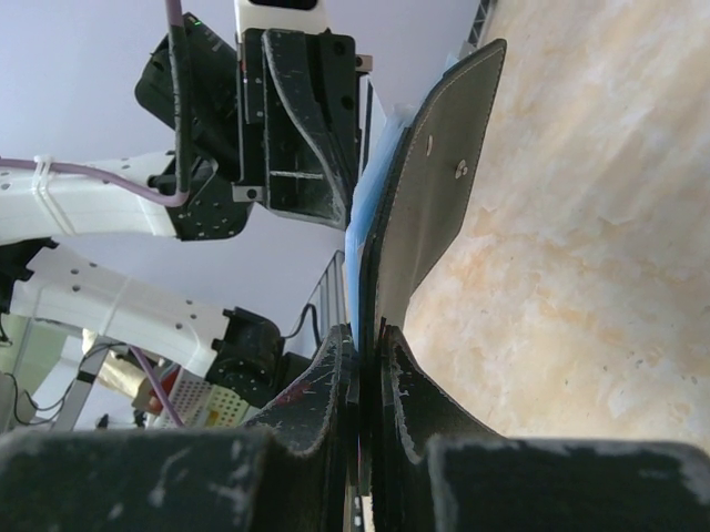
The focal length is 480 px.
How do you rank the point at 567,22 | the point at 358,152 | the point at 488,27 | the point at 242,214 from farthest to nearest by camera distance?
the point at 488,27 → the point at 567,22 → the point at 242,214 → the point at 358,152

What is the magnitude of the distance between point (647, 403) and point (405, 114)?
170mm

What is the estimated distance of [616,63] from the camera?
0.327 metres

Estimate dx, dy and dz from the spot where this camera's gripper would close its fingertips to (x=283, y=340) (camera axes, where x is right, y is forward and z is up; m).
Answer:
(-0.090, 0.434, -0.068)

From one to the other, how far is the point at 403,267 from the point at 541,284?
182mm

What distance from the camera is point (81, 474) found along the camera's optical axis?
0.033 m

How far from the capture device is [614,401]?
223 millimetres

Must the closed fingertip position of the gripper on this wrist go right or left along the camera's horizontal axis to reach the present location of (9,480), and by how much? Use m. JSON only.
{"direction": "left", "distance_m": 0.028}

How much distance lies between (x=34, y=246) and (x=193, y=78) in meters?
0.268

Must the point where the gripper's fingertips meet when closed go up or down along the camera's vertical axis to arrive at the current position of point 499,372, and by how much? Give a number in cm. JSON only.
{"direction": "down", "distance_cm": 4.9}

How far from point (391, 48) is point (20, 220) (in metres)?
0.504

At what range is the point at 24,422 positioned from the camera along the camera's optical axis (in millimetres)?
831

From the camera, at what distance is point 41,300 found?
480 mm

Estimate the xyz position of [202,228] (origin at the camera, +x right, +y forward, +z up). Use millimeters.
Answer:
(-123, 396, 30)

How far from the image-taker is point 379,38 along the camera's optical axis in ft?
2.212

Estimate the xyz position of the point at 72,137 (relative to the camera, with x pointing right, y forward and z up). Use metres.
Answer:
(-0.413, 0.725, 0.188)

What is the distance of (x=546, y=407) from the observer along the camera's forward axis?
263 millimetres

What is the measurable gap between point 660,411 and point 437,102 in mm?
164

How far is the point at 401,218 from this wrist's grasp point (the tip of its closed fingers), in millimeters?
37

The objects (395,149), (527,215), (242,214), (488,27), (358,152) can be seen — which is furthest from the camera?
(488,27)

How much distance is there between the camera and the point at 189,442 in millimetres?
34

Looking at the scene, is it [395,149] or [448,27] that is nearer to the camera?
[395,149]

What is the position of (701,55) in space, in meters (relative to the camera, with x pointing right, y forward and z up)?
(0.195, 0.256, 0.118)

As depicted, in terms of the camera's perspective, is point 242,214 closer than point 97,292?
Yes

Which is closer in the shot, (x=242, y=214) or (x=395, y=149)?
(x=395, y=149)

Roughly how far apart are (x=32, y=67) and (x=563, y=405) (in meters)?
0.779

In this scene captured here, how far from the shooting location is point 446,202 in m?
0.189
